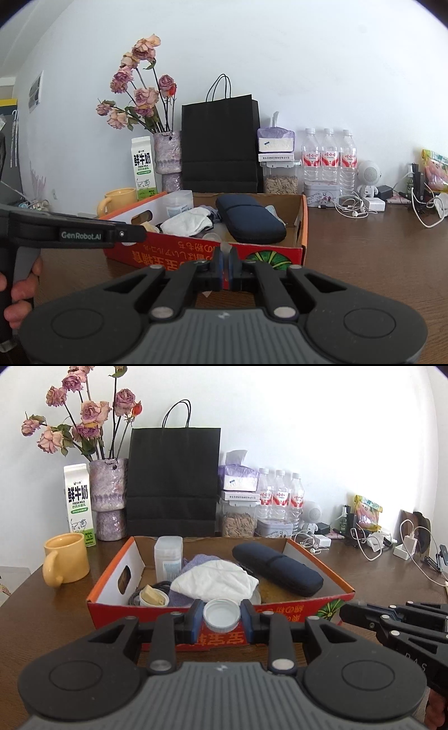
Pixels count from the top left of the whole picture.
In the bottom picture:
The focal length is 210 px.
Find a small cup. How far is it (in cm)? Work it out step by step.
Location: (154, 598)
Endpoints: (138, 595), (168, 598)
Apparent span = √((168 − 138)² + (598 − 595)²) = 30 px
Actual span ≈ 4.0 cm
Depth = focal length × actual span ÷ apparent span = 210 × 4.0 ÷ 30 = 28.0 cm
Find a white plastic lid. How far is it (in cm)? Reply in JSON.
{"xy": [221, 614], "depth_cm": 12.9}
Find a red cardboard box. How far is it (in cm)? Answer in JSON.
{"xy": [294, 609], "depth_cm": 22.3}
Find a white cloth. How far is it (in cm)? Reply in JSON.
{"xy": [215, 580], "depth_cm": 27.1}
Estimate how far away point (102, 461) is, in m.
0.460
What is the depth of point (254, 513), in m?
0.610
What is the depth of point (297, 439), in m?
0.649
